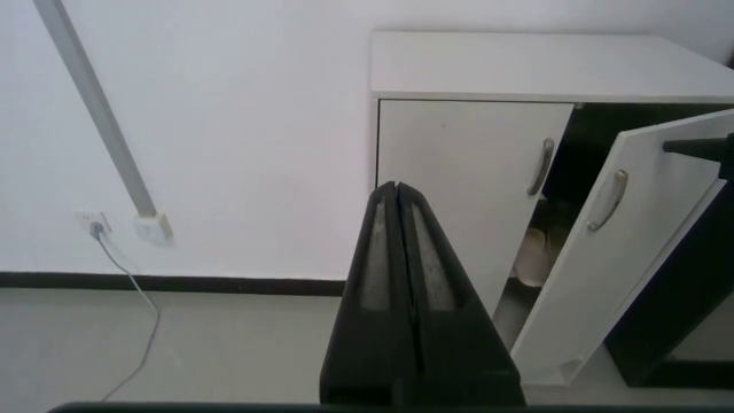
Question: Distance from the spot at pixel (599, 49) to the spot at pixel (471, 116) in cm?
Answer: 30 cm.

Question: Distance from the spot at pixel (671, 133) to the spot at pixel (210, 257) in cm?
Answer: 98 cm.

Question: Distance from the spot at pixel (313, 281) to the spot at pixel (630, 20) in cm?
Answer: 89 cm.

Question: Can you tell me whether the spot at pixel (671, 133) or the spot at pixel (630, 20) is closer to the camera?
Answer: The spot at pixel (671, 133).

